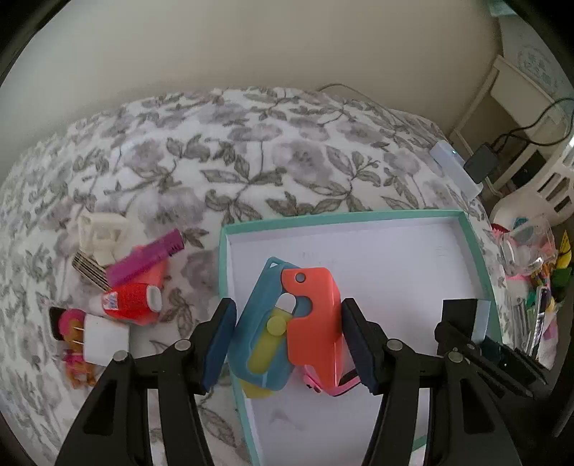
camera-to-pixel (280, 379) distance = 10 centimeters
camera-to-pixel (277, 355) distance = 10 centimeters
camera-to-pixel (174, 107) distance = 29 centimeters
